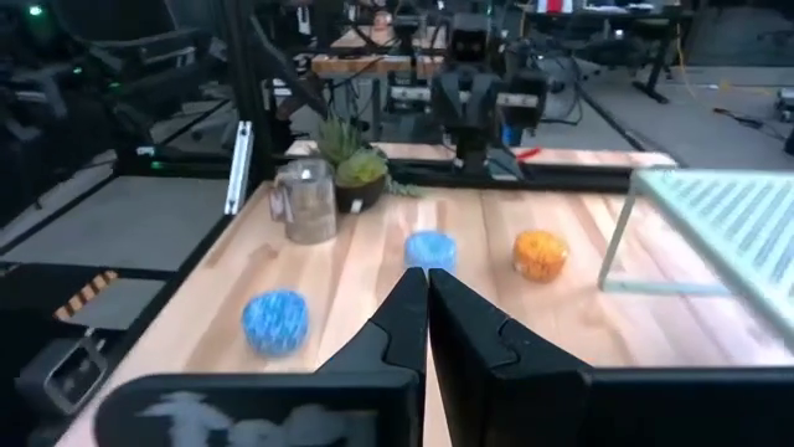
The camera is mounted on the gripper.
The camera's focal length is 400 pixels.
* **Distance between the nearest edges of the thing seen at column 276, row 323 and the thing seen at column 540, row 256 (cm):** 25.1
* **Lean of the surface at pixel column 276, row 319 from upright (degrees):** 83
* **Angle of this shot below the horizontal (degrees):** 33
